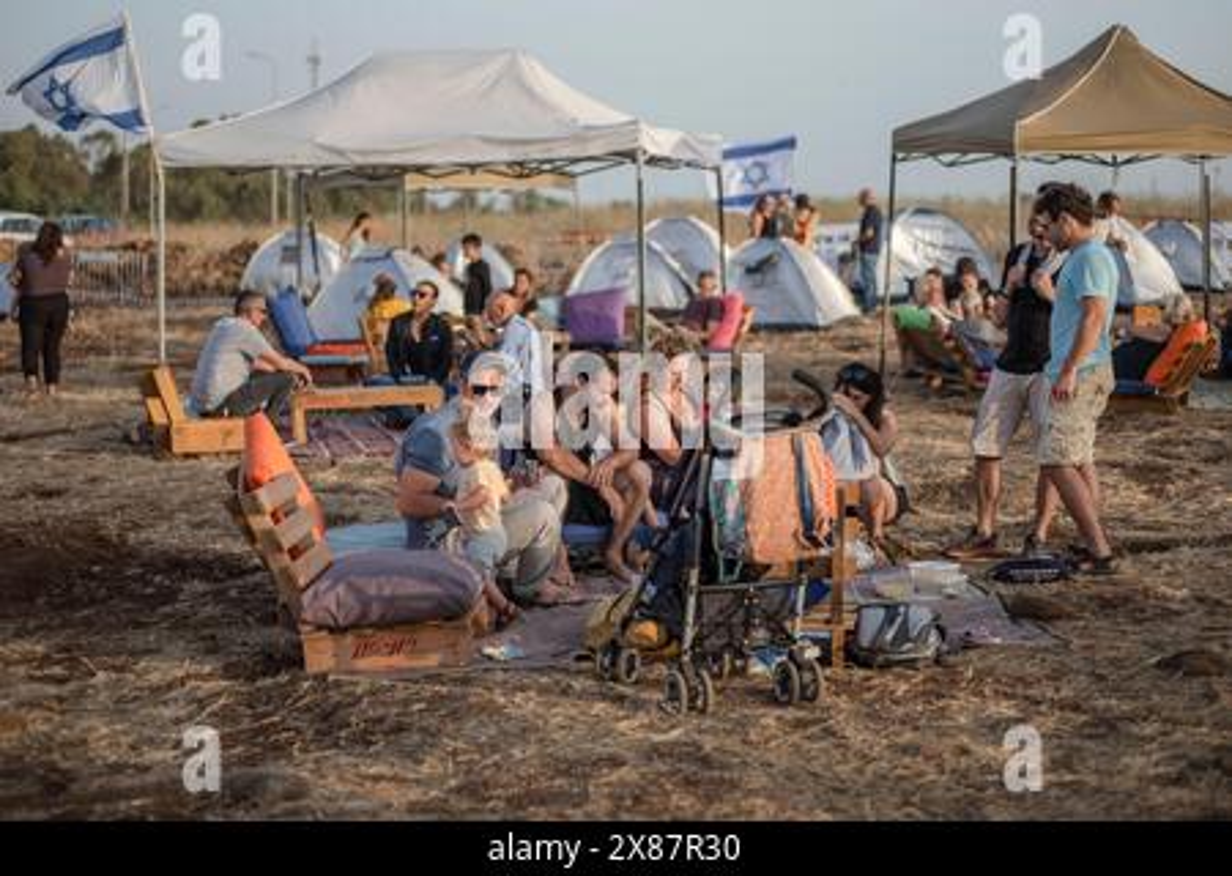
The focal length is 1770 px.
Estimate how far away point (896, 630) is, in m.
6.980
